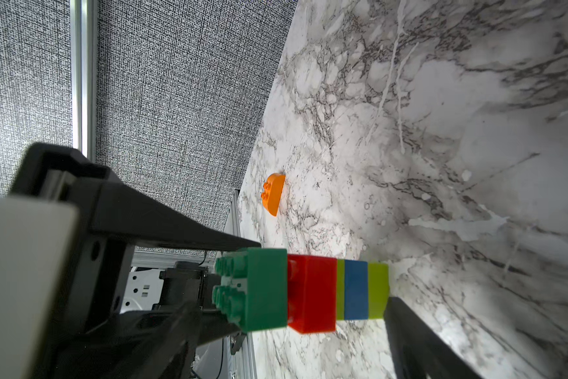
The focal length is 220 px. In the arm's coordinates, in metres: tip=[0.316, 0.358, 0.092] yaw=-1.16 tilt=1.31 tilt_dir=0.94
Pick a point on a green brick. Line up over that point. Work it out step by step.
Green brick: pixel (256, 287)
Where the gripper would land: (413, 318)
Gap right in the picture ≈ -0.008 m
Gap up in the picture ≈ 0.010 m
Picture right, in the arm's axes = (cos(yaw), sin(yaw)) = (cos(-1.16), sin(-1.16)) = (0.399, -0.917)
Picture up, in the arm's axes = (-sin(yaw), cos(yaw)) = (0.917, 0.399)
Move = gap right × picture right + gap up × picture up = -0.008 × (0.399, -0.917) + 0.010 × (0.917, 0.399) = (0.006, 0.011) m
New position = tip + move = (0.316, 0.358) + (0.006, 0.011) = (0.322, 0.369) m
Distance to move = √(0.006² + 0.011²) = 0.013 m
Lined up before moving (within 0.02 m)? 0.013 < 0.02, so yes
